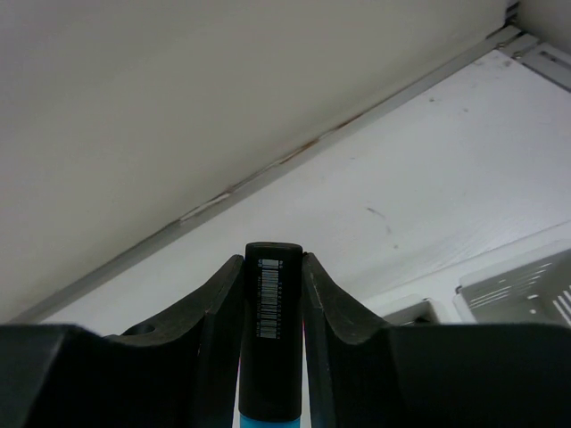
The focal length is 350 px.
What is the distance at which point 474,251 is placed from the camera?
13.70 inches

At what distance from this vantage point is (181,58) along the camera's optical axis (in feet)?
1.179

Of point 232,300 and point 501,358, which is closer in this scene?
point 501,358

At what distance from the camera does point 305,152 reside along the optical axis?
0.498 metres

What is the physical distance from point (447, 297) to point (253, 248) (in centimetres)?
13.4

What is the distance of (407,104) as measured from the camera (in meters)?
0.470

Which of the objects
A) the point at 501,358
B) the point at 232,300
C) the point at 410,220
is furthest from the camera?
the point at 410,220

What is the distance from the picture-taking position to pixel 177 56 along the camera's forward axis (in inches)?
14.04

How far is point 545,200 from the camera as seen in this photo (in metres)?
0.348

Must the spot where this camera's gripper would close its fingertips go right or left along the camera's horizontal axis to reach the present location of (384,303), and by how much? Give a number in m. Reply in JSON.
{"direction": "right", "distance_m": 0.067}

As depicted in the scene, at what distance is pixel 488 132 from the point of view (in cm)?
40.8

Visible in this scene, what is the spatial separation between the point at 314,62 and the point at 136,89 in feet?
0.672

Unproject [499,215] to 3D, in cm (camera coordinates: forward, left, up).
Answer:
(35.7, -21.6, 0.1)

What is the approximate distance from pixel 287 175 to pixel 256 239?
0.100 m

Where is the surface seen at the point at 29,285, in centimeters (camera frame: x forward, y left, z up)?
(49.5, 36.5, -9.8)

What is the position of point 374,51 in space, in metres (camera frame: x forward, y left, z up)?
(0.443, -0.110, 0.209)

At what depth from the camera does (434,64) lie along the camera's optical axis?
1.627 ft

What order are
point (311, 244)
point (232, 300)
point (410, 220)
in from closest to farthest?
point (232, 300) → point (410, 220) → point (311, 244)

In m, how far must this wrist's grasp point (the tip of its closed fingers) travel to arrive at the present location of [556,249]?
0.171

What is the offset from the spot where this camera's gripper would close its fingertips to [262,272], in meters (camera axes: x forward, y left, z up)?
(-0.005, 0.005, -0.004)

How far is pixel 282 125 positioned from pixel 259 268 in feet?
1.168

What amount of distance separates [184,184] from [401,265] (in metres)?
0.296

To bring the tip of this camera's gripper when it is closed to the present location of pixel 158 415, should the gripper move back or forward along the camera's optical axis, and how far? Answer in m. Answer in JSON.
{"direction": "back", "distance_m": 0.094}

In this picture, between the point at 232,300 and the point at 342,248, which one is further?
the point at 342,248

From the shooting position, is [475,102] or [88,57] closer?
[88,57]

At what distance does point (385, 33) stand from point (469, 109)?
0.458 ft

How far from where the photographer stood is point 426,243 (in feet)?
1.207
